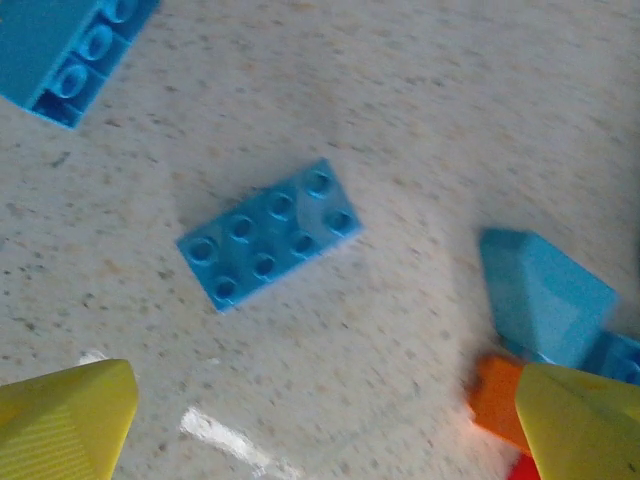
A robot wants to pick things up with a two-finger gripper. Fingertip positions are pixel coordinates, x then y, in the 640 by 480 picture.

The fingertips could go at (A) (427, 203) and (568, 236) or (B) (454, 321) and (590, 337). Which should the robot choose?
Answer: B

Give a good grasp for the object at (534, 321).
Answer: [[471, 330], [536, 230]]

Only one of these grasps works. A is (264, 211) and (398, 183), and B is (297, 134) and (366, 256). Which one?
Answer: B

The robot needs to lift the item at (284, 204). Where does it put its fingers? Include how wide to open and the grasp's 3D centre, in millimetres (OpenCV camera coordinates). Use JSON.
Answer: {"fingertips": [[236, 173], [303, 288]], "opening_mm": 53, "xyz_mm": [-20, -3, 156]}

